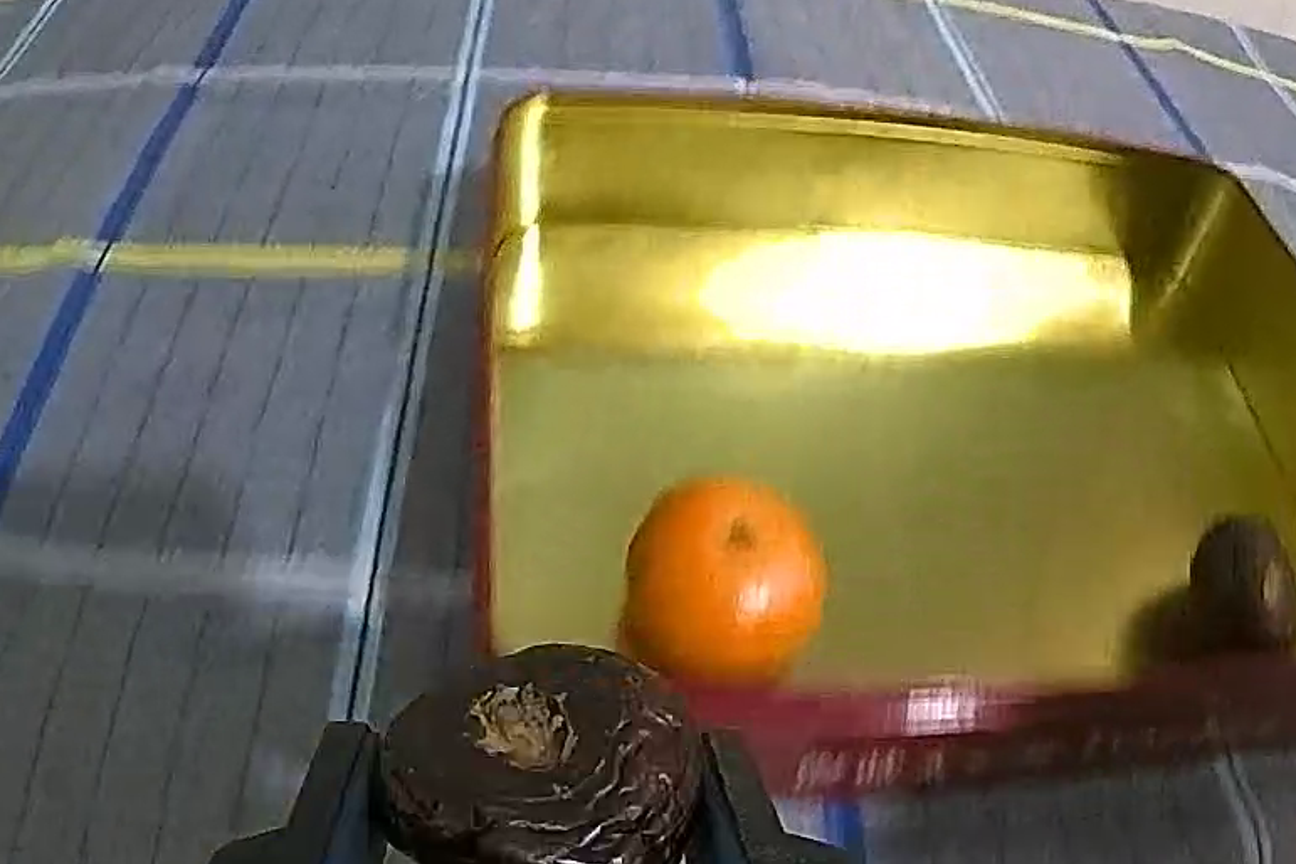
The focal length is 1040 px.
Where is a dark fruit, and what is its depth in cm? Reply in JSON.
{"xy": [1239, 572], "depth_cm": 20.5}
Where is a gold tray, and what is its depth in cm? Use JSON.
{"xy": [1014, 360], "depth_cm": 28.0}
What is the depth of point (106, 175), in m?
0.331
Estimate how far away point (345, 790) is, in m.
0.103
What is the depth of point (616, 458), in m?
0.256
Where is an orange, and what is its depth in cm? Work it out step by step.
Location: (725, 565)
Opposite edges: (628, 575), (824, 586)
Size in the image = √((824 - 628)² + (586 - 575)²) = 196 px
Physical size ≈ 4.0 cm
Depth = focal length · physical size / size in the image = 1040 · 4.0 / 196 = 21.2 cm
